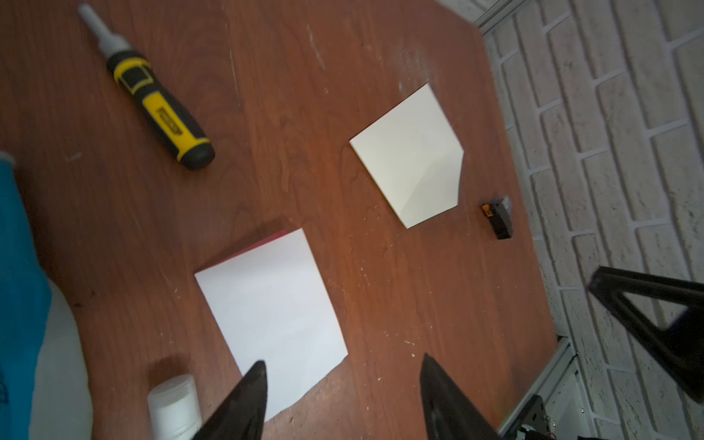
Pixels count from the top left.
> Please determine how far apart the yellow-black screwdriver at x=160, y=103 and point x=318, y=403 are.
26.1 cm.
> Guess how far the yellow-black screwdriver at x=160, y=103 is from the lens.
17.3 cm.
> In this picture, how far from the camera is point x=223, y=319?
19.5 cm.
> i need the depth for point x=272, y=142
24.5 cm.
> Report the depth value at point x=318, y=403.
22.9 cm.
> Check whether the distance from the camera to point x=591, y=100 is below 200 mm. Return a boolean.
False
